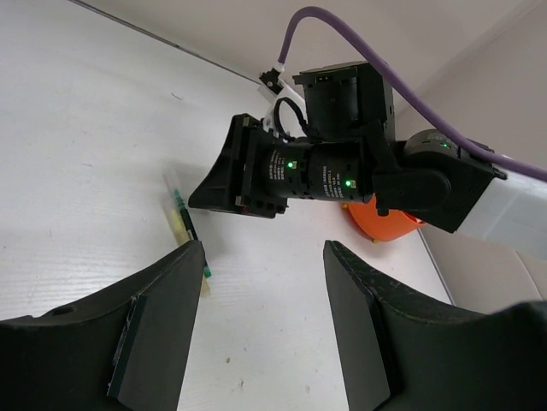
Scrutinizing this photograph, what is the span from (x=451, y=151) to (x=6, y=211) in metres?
0.366

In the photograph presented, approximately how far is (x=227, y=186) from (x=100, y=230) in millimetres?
133

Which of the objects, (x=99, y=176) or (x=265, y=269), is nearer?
(x=99, y=176)

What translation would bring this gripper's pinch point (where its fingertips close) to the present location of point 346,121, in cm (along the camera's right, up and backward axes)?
(6.2, 8.6, -11.4)

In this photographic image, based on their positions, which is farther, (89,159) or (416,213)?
(89,159)

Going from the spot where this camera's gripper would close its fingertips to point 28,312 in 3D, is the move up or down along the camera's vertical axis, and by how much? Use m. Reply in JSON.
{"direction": "down", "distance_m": 0.064}

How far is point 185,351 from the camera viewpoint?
0.391ft

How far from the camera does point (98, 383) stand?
64 mm

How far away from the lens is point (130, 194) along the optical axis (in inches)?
14.53

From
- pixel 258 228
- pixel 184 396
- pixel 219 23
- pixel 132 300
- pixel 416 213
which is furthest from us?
pixel 219 23

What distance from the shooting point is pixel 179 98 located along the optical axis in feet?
1.646

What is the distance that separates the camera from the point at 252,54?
643mm

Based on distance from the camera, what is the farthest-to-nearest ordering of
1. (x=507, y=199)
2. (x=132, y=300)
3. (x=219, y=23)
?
(x=219, y=23) > (x=507, y=199) > (x=132, y=300)

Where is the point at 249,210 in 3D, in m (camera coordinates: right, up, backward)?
(-0.026, 0.000, -0.338)

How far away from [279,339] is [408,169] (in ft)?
0.831

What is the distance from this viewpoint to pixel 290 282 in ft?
1.483

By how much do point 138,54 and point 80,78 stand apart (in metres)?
0.121

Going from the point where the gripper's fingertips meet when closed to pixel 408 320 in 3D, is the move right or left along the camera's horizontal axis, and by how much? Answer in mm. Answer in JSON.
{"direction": "right", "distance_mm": 29}

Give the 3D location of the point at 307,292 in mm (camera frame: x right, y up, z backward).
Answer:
(43, -113, -461)

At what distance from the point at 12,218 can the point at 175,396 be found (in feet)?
0.886

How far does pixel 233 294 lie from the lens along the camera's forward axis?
38.6 centimetres

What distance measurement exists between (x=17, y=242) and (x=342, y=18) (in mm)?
609

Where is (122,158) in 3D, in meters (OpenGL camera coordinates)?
(-0.178, 0.060, -0.386)

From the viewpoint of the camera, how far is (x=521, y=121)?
70.5 cm

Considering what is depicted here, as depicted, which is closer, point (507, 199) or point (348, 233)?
point (507, 199)

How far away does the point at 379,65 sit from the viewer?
223mm

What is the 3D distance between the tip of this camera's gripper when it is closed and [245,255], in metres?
0.282
